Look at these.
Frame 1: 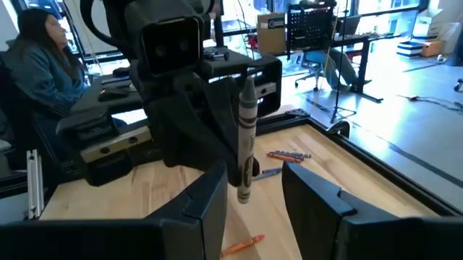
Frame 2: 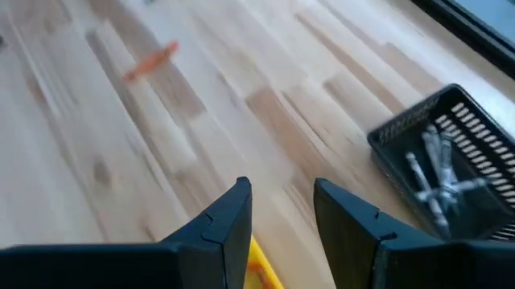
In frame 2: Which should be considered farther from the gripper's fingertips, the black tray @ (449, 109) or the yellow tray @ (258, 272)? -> black tray
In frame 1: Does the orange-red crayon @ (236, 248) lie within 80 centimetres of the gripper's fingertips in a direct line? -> yes
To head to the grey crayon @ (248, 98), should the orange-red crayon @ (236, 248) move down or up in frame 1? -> up
